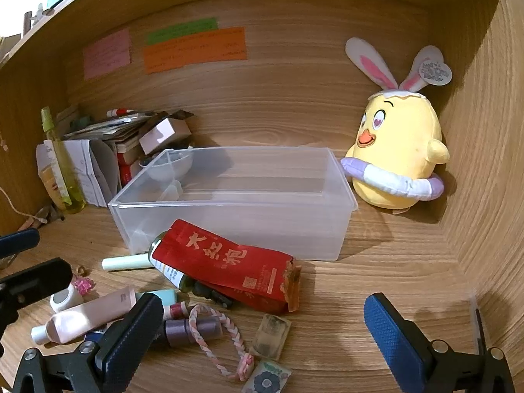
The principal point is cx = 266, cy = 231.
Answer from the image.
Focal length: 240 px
What translation vector, in millimetres, points from the camera to the red packet? Axes: x forward, y left, z up. -> (200, 1, -42)
Write the position of the yellow bunny-eared plush relative to the camera as x, y, z, in millimetres, using the axes x forward, y left, z up. -> (242, -167, 115)
